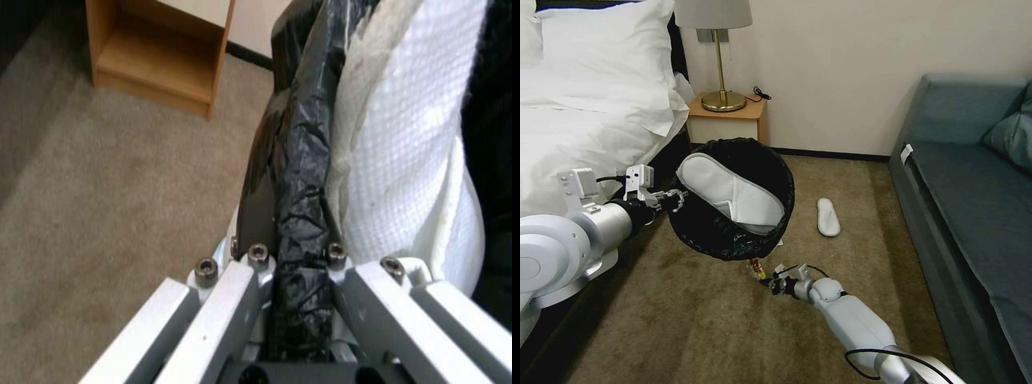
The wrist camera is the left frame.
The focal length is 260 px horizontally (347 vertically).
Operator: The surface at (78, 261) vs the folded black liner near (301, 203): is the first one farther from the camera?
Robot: Yes.
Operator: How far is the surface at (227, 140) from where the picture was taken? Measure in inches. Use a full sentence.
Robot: Seen from the camera, the surface at (227, 140) lies at a depth of 38.0 inches.
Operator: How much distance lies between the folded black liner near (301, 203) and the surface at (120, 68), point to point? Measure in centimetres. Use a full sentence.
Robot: The folded black liner near (301, 203) and the surface at (120, 68) are 92.1 centimetres apart.
